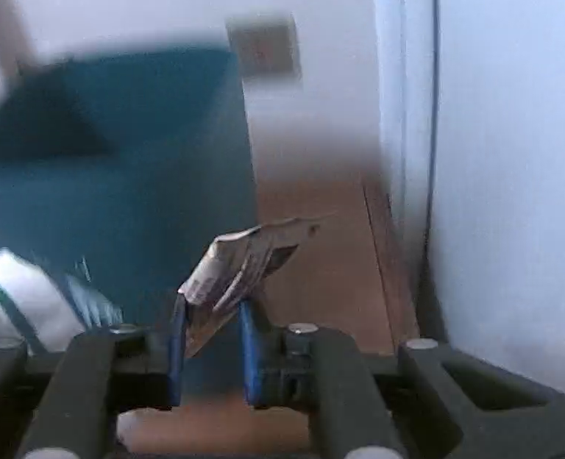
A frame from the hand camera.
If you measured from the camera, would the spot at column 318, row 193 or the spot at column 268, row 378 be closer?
The spot at column 268, row 378

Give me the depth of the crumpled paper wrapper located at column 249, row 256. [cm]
~12.8 cm

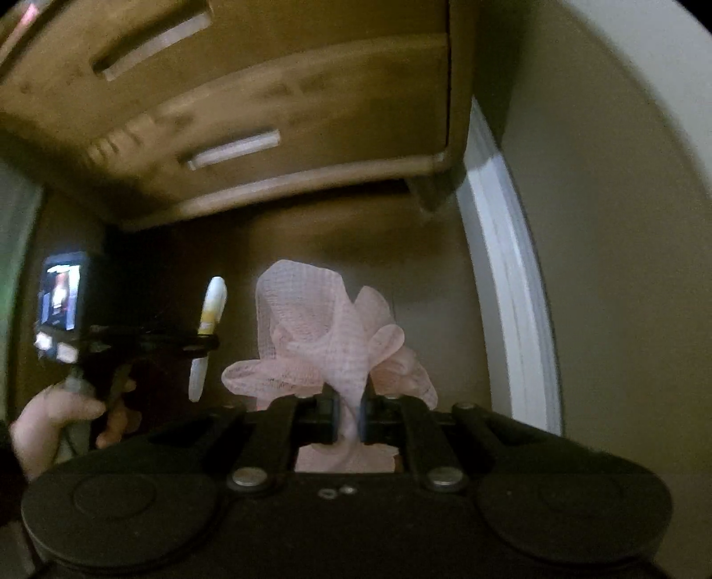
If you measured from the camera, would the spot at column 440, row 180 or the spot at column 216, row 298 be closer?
The spot at column 216, row 298

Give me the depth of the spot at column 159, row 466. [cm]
~5.3 cm

